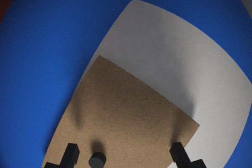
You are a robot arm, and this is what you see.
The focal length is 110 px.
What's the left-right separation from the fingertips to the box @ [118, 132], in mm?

7 millimeters left.

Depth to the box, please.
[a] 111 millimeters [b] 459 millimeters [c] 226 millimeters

[a] 111 millimeters

